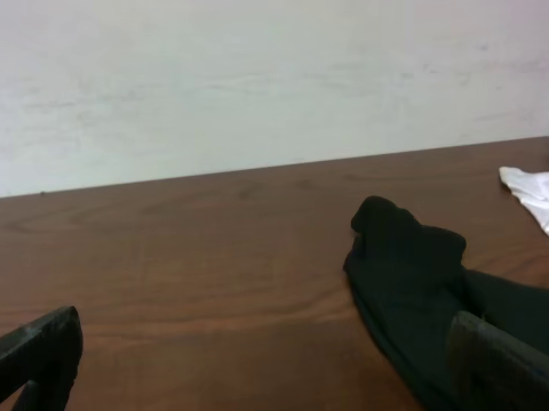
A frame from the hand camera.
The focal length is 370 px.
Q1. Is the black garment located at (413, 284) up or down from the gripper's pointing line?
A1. down

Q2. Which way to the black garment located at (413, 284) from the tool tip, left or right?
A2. right

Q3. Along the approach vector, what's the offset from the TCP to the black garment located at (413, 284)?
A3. about 7.2 inches

